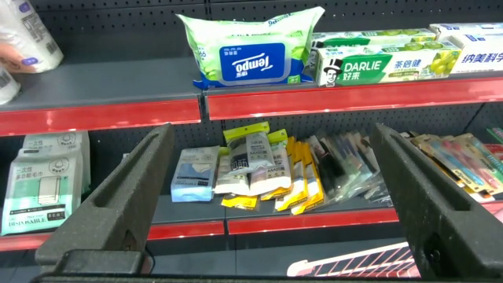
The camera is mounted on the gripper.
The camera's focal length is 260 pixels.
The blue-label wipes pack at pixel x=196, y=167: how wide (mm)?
I'd put it at 120 millimetres.

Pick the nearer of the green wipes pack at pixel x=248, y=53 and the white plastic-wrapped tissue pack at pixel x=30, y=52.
Should be the green wipes pack.

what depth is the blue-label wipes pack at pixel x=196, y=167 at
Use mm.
Depth: 795 millimetres.

